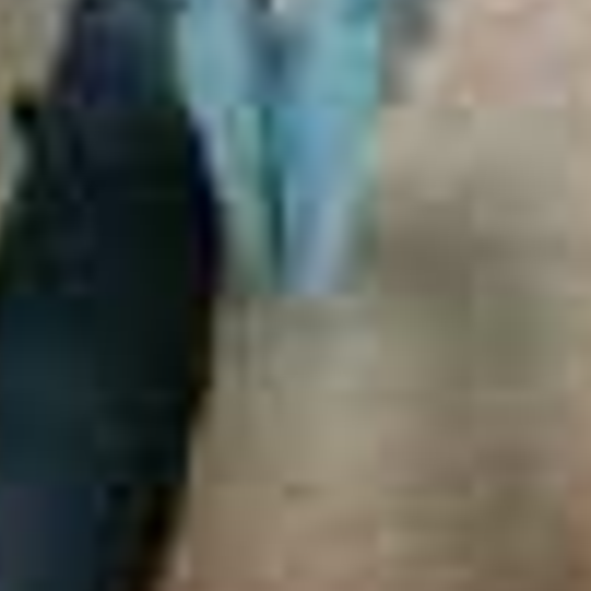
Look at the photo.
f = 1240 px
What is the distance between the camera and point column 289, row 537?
0.317m.

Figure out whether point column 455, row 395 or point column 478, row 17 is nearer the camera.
Point column 455, row 395 is closer to the camera.

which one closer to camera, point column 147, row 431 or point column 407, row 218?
Going with point column 147, row 431.

